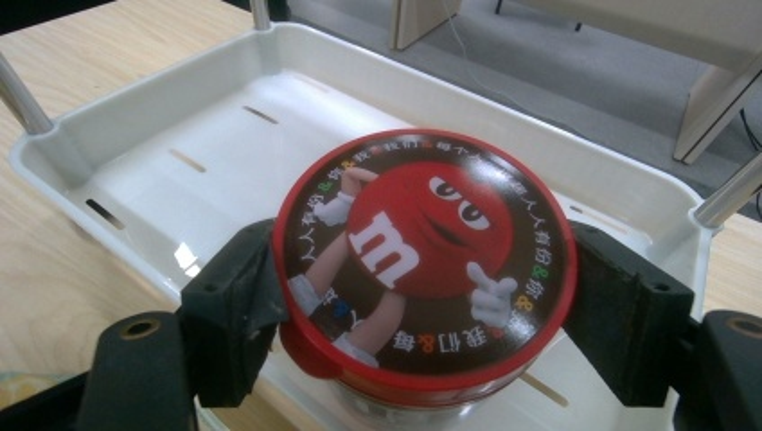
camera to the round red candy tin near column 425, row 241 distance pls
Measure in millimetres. 82
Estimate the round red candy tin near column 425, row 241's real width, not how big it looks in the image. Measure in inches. 2.4
